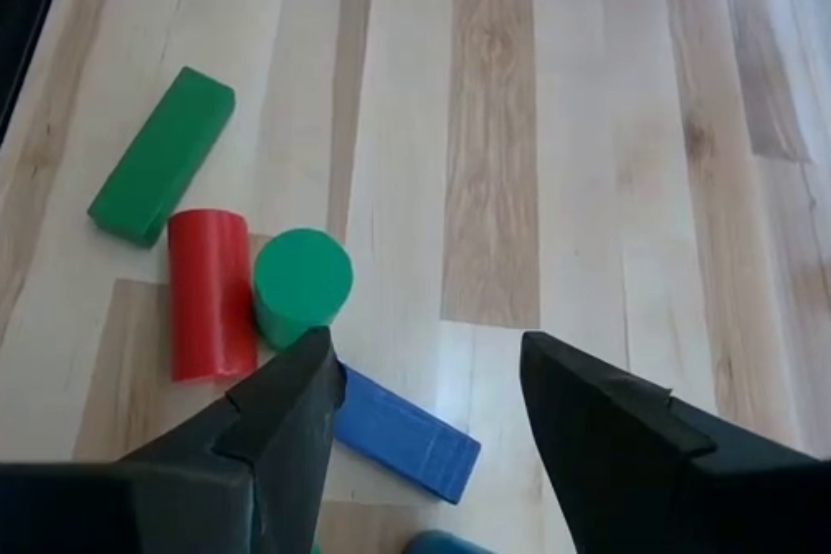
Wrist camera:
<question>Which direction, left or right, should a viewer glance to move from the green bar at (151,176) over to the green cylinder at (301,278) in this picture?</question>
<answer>Right.</answer>
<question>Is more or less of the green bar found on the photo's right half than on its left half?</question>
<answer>Less.</answer>
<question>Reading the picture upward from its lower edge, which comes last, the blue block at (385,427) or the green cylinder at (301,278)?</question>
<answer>The green cylinder.</answer>
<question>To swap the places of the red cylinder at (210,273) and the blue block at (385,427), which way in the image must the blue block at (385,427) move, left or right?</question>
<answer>Left.</answer>
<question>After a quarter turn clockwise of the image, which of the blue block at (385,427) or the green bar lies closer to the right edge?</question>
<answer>The green bar.</answer>
